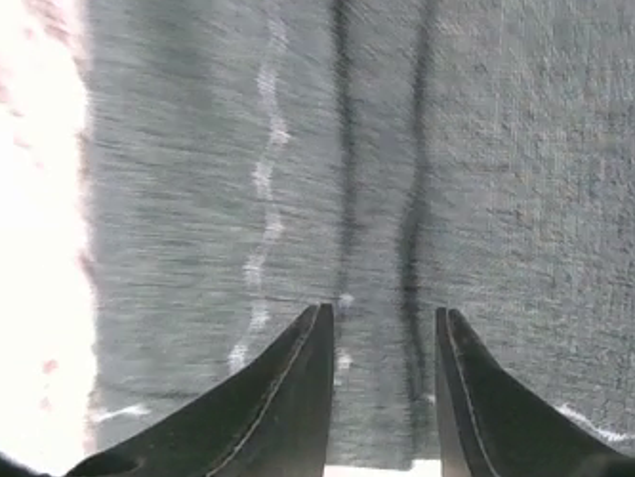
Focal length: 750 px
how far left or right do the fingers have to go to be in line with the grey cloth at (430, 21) About 0.010 meters right.
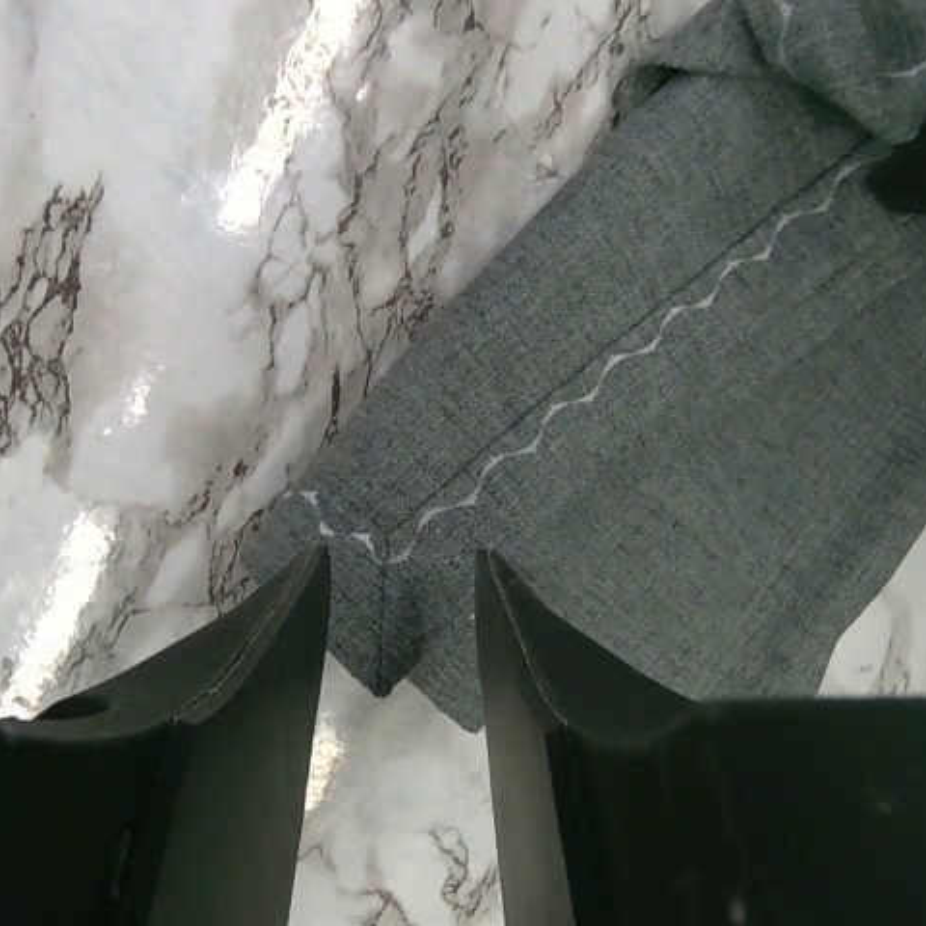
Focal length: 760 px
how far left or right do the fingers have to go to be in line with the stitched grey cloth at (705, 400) About 0.086 meters right.
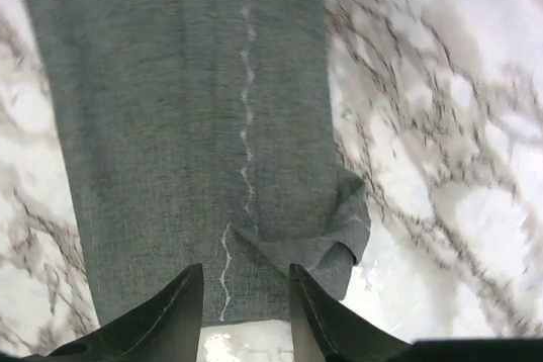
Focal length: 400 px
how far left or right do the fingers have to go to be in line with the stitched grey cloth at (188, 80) About 0.037 meters left.
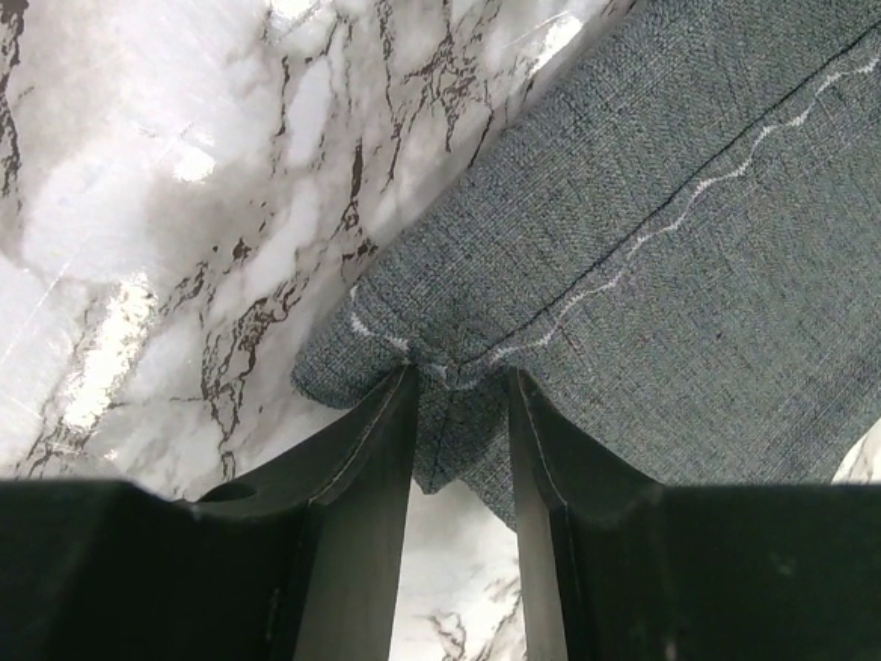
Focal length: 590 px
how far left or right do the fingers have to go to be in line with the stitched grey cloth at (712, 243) About 0.069 meters right.
